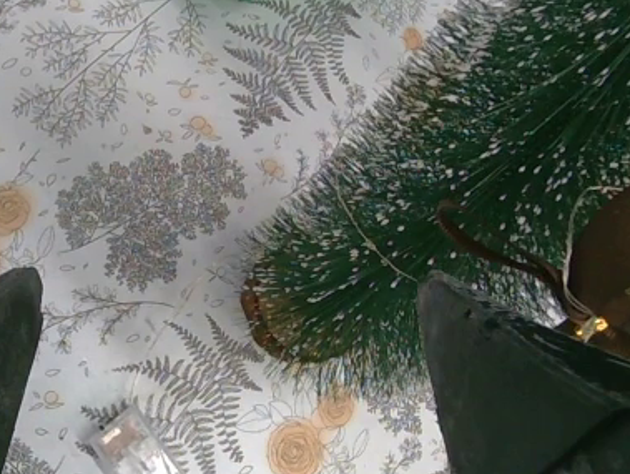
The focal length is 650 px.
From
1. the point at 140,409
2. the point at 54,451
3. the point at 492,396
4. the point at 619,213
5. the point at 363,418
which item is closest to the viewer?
the point at 492,396

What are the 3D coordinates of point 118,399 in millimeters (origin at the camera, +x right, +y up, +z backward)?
(-118, -98, -384)

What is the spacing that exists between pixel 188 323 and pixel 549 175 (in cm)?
27.6

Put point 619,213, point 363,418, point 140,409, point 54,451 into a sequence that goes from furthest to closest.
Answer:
point 363,418, point 140,409, point 54,451, point 619,213

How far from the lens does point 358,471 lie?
446mm

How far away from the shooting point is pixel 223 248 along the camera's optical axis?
0.435 meters

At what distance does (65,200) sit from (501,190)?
28.6 cm

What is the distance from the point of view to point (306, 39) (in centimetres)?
50.1

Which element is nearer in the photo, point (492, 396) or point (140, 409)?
point (492, 396)

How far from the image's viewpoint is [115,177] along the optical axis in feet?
1.345

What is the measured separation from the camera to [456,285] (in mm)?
135

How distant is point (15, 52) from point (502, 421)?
393 mm

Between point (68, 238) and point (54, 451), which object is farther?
point (68, 238)

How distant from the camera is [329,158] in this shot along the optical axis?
0.488m

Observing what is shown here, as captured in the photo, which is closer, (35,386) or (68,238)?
(35,386)

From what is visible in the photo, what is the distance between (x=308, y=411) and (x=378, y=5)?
33.0 centimetres

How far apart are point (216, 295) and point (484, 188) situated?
0.846ft

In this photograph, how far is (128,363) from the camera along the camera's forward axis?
1.283 feet

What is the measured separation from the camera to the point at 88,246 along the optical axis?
0.394m

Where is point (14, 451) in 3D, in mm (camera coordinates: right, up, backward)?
(-169, -121, -352)

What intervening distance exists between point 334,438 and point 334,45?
29.3cm

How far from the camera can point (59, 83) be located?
40.5 centimetres

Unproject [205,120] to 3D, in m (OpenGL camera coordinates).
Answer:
(-0.077, 0.082, -0.448)
